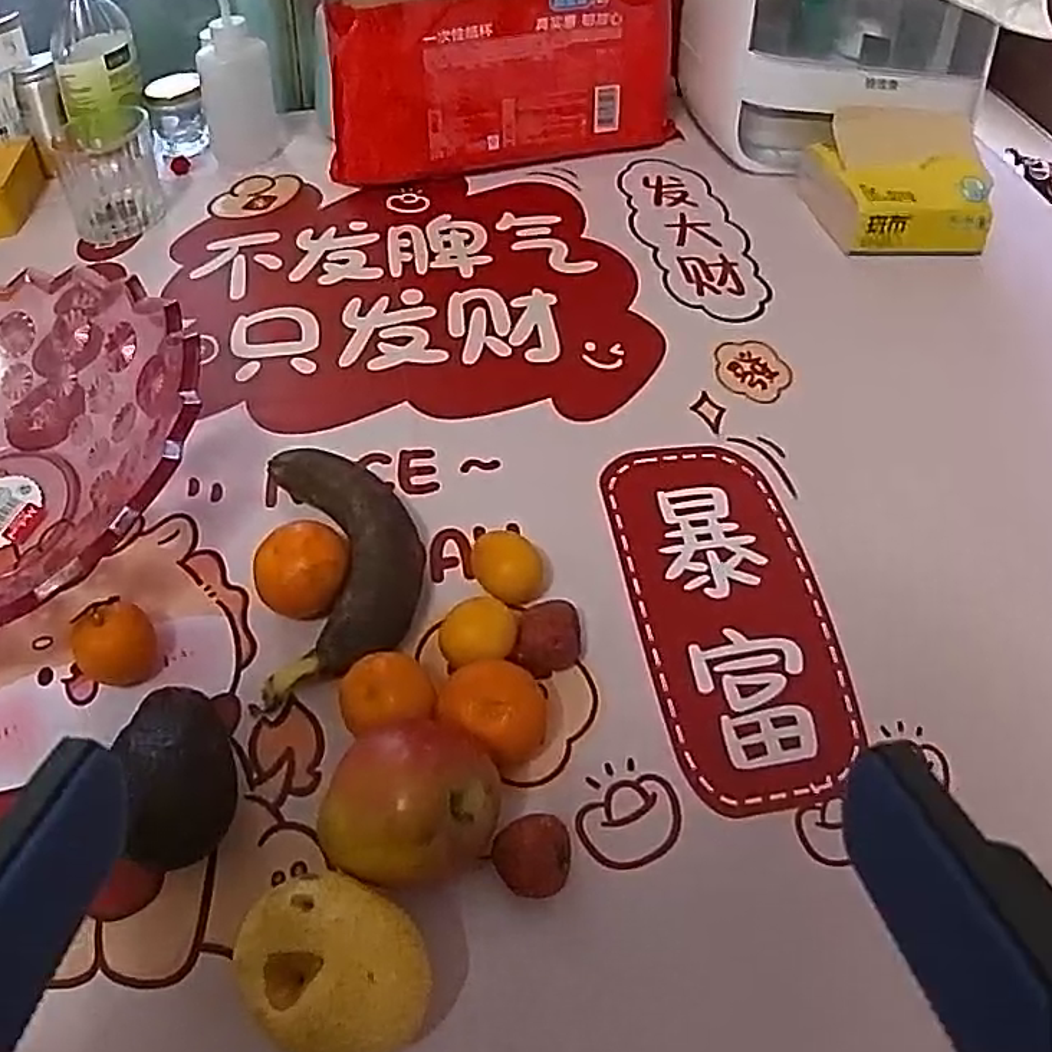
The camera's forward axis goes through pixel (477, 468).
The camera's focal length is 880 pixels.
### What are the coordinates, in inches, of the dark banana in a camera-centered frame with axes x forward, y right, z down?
(15.5, -2.0, 1.2)

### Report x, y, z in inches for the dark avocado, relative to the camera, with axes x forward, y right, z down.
(12.0, -4.5, 4.2)

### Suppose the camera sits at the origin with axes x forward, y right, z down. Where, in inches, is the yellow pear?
(9.8, -1.9, 6.0)

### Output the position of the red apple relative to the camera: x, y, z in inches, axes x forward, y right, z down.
(11.3, -1.0, 4.2)

